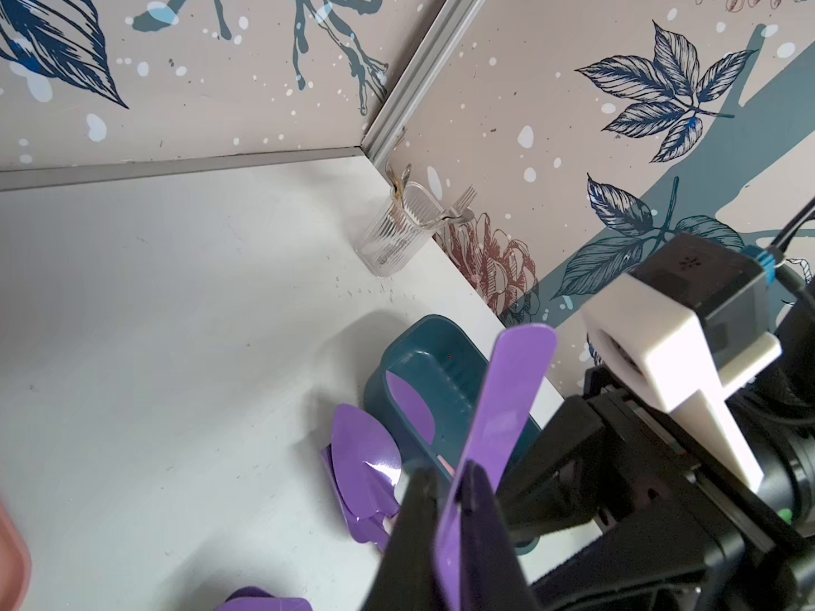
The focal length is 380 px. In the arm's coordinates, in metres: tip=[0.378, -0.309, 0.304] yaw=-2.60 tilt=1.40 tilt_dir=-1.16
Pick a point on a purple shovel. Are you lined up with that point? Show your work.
Purple shovel: pixel (498, 431)
Where the gripper would land if lowered vertically: (449, 481)
Error right in the picture ≈ 0.003 m
Error up in the picture ≈ 0.005 m
Picture right, in the arm's axes = (cos(yaw), sin(yaw)) = (cos(-2.60), sin(-2.60)) = (-0.857, -0.516)
Picture up, in the arm's axes = (-sin(yaw), cos(yaw)) = (0.516, -0.857)
Move = error right × picture right + error up × picture up = 0.003 × (-0.857, -0.516) + 0.005 × (0.516, -0.857) = (0.000, -0.006) m
Goal = tip + move = (0.378, -0.309) + (0.000, -0.006) = (0.378, -0.315) m
Length of the move = √(0.000² + (-0.006)²) = 0.006 m
Lined up (within 0.02 m)? 0.006 < 0.02, so yes
